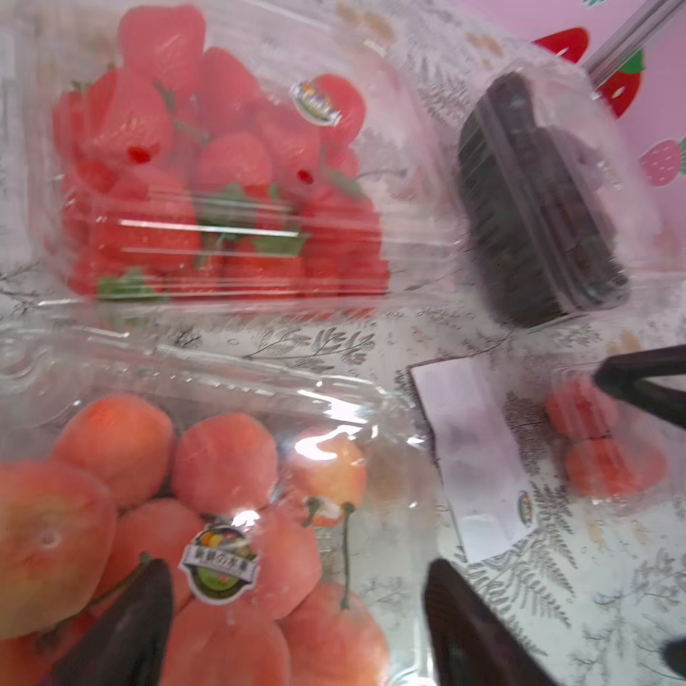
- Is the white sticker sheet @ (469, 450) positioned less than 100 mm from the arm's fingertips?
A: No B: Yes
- A
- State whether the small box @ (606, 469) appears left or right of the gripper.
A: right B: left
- A
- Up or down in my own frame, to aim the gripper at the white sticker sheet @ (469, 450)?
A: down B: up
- A
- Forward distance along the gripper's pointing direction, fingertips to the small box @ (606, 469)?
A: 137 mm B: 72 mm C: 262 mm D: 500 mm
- A
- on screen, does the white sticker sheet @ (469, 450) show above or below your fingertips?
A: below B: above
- B
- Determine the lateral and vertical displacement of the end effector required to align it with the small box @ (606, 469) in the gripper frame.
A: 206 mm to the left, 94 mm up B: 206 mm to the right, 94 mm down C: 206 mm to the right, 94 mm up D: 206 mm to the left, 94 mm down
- B
